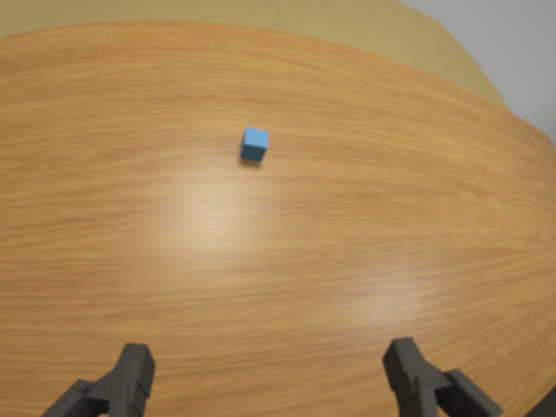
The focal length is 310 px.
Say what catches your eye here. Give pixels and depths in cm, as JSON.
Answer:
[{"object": "cube", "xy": [253, 144], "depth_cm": 35.7}]

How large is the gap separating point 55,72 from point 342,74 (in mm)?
497

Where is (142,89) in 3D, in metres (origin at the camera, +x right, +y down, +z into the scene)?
(-0.185, -0.171, 0.388)

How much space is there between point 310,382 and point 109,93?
17.15 inches

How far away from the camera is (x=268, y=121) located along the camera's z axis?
42.4 centimetres

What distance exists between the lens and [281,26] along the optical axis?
239.6 cm

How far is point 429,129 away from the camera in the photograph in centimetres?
56.6

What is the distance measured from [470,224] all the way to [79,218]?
57.1 centimetres

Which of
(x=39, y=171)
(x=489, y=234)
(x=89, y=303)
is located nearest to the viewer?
(x=89, y=303)

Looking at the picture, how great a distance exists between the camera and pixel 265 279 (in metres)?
0.311

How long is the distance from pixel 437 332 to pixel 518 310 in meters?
0.242

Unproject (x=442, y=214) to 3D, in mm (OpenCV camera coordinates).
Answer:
(264, 4, 454)

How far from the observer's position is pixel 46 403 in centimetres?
18.3

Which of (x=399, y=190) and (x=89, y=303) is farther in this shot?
(x=399, y=190)

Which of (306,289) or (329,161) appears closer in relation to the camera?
(306,289)

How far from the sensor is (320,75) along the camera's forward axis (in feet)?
1.727

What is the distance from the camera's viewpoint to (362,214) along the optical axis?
395mm

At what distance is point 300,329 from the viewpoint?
11.68 inches
